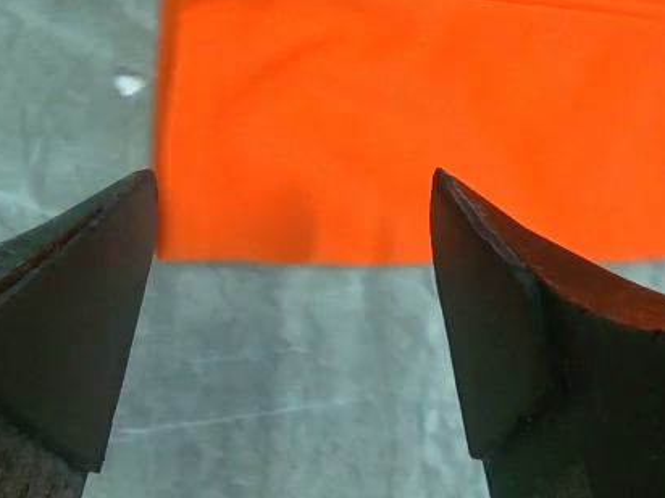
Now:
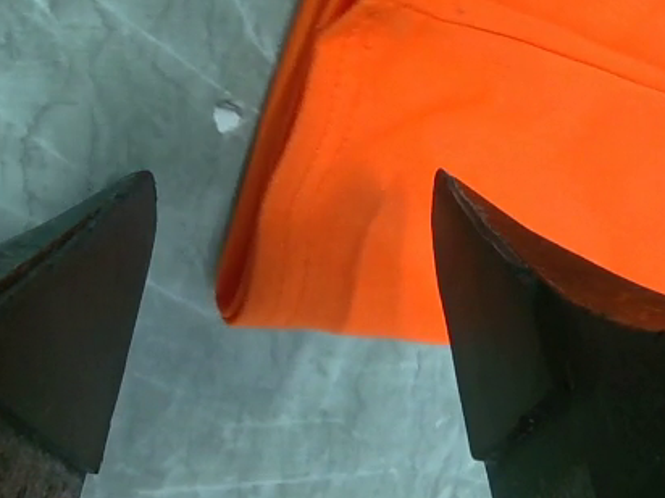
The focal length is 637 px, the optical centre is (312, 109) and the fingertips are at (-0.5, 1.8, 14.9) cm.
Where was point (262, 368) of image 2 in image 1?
[214, 303]
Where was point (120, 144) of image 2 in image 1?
[44, 116]
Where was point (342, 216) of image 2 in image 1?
[244, 158]
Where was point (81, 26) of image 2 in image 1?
out of view
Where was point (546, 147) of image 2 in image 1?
[416, 69]
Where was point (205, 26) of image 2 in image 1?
[93, 12]
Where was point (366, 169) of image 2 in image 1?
[252, 113]
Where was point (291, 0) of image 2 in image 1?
out of view
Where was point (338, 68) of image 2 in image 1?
[198, 31]
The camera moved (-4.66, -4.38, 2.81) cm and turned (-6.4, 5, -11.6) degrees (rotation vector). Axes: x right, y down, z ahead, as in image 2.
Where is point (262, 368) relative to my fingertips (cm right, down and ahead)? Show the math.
Match in image 1: (214, 303)
Lens distortion: small
Without the rotation = (214, 303) rotated by (6.4, -5, 11.6) degrees = (130, 202)
Parallax in y = 202 - 368 = -166 px
Pixels from centre = 202 - 109 = 93 px
Depth = (focal length * move down - pixels from centre * move ahead) / parallax = (637 * (-4.38) - 93 * 2.81) / (-166) = (-2790.06 - 261.33) / (-166) = -3051.39 / (-166) = 18.4 cm
Right of the camera = (x - centre x) * depth / focal length = (262 - 312) * 18.4 / 637 = -1.4 cm
Down from the camera = (y - centre y) * depth / focal length = (368 - 109) * 18.4 / 637 = 7.5 cm
Offset = (right, down, depth) - fingertips = (-1.4, 7.5, 18.4) - (-0.5, 1.8, 14.9) = (-0.9, 5.7, 3.5) cm
Would closing now pinch that exact spot? no
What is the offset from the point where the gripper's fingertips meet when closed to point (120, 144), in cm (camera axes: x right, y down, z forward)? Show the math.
Match in image 1: (44, 116)
Lens distortion: small
Without the rotation = (44, 116) rotated by (6.4, -5, 11.6) degrees = (-15, -19)
Parallax in y = -19 - 144 = -163 px
Pixels from centre = -19 - 109 = -128 px
Depth = (focal length * move down - pixels from centre * move ahead) / parallax = (637 * (-4.38) - (-128) * 2.81) / (-163) = (-2790.06 - (-359.68)) / (-163) = -2430.38 / (-163) = 14.9 cm
Right of the camera = (x - centre x) * depth / focal length = (120 - 312) * 14.9 / 637 = -4.5 cm
Down from the camera = (y - centre y) * depth / focal length = (144 - 109) * 14.9 / 637 = 0.8 cm
Offset = (right, down, depth) - fingertips = (-4.5, 0.8, 14.9) - (-0.5, 1.8, 14.9) = (-4.0, -1.0, 0.0) cm
Would closing now pinch that exact spot? maybe
